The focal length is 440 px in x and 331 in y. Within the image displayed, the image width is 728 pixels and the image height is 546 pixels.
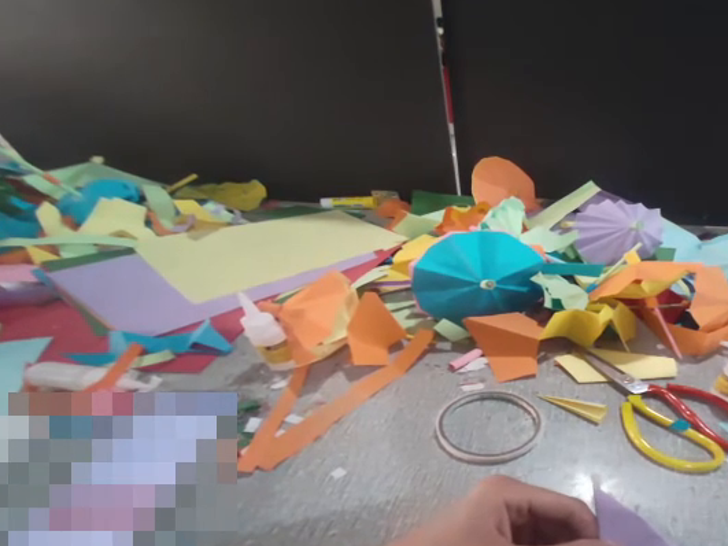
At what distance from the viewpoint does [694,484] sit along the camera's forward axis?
0.756 feet

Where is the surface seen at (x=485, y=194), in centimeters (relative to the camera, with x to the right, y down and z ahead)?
(17.7, -15.9, 69.4)

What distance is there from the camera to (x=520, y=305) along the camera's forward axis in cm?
45.7

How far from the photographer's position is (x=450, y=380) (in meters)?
0.396

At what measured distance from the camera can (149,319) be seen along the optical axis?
1.987ft

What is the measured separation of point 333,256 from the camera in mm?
693

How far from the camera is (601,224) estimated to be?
1.650 ft

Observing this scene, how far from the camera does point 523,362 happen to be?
1.297 ft

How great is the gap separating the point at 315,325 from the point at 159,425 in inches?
5.72

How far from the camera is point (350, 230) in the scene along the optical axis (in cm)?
76.2

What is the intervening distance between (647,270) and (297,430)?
0.353 m

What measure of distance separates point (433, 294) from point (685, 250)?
35.2 centimetres

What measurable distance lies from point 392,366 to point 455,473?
0.162 metres

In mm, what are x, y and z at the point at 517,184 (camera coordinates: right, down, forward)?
(240, -194, 733)

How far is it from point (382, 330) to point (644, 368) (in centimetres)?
25.6

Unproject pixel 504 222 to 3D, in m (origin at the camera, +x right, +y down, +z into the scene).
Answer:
(0.155, -0.082, 0.518)

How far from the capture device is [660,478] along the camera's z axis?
0.242 meters

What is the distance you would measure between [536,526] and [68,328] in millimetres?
577
